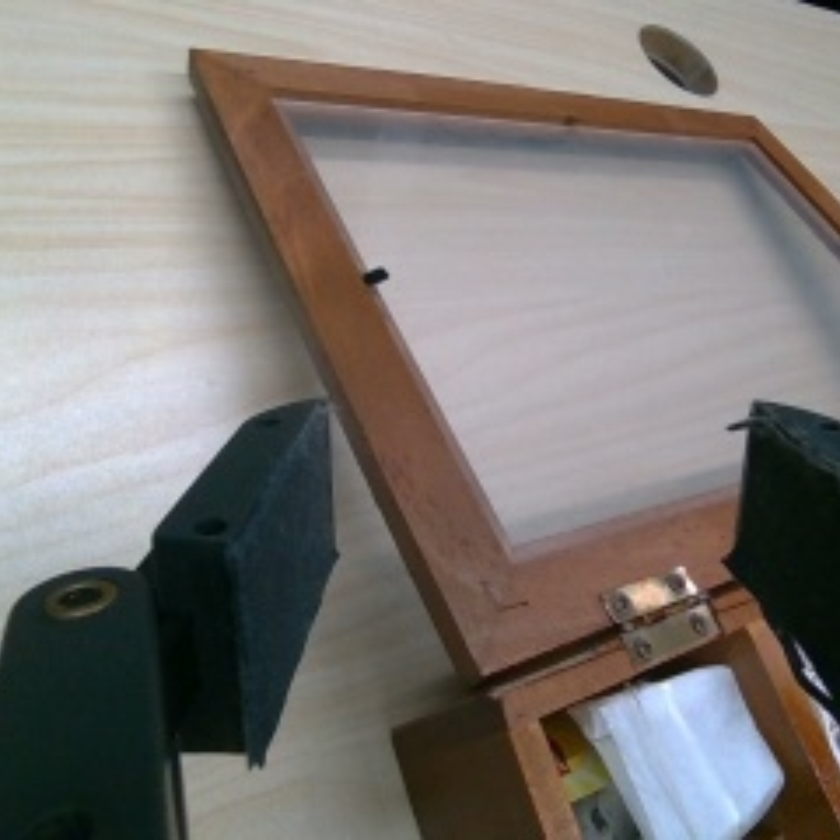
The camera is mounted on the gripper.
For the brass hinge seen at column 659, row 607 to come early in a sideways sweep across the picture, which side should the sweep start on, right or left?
Right.
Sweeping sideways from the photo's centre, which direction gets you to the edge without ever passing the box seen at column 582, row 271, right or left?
Left.
